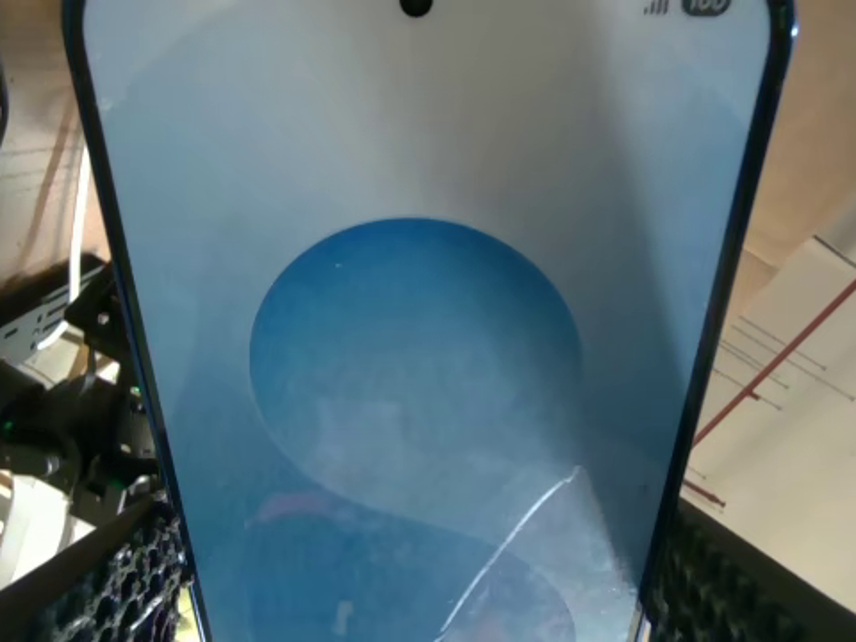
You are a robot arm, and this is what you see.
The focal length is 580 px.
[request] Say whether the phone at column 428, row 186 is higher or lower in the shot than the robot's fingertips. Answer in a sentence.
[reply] In the shot, the phone at column 428, row 186 appears higher than the robot's fingertips.
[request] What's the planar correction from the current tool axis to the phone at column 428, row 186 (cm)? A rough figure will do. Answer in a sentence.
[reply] That's 0 cm right and 6 cm up.
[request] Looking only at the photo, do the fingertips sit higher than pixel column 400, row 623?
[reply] Yes.
